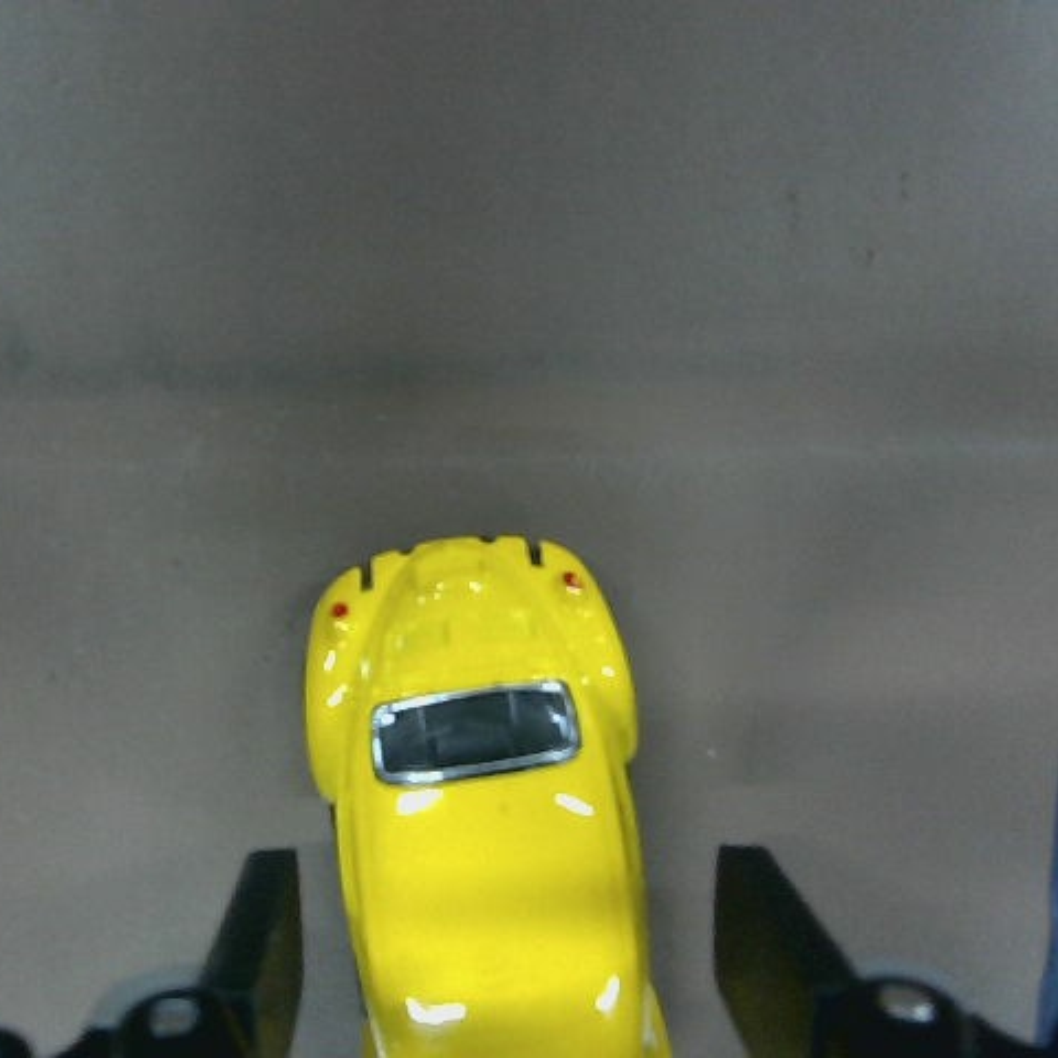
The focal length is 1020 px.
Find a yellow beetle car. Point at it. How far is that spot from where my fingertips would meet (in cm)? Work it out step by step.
Where the fingertips would meet: pixel (507, 905), depth ≈ 16.0 cm
Yellow beetle car: pixel (472, 699), depth ≈ 12.9 cm
Ahead = object depth − fingertip depth = 12.9 − 16.0 = -3.1 cm
Right of the fingertips ≈ -0.6 cm
Down from the fingertips ≈ -3.7 cm
Total distance = √(ahead² + right² + down²) = √((-3.1)² + (-0.6)² + (-3.7)²) = 4.9 cm
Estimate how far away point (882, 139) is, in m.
0.150
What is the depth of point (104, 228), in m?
0.150
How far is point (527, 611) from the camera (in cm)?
13.5
